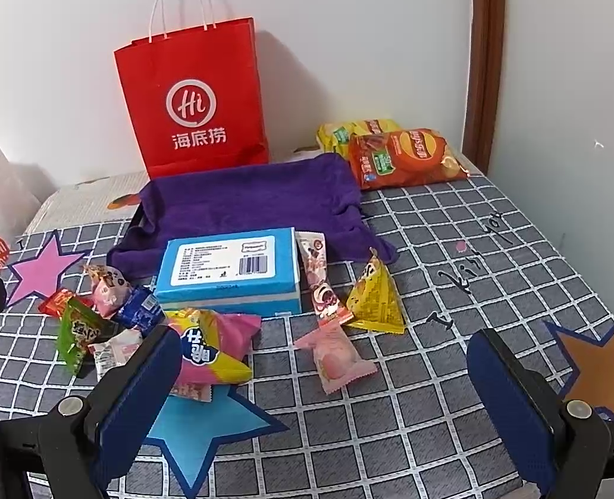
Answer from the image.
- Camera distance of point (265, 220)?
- 53.4 centimeters
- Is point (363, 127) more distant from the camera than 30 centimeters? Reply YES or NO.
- YES
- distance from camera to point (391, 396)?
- 30.9 centimeters
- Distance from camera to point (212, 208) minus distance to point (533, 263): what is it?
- 15.0 centimeters
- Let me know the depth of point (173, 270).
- 38.6 centimeters
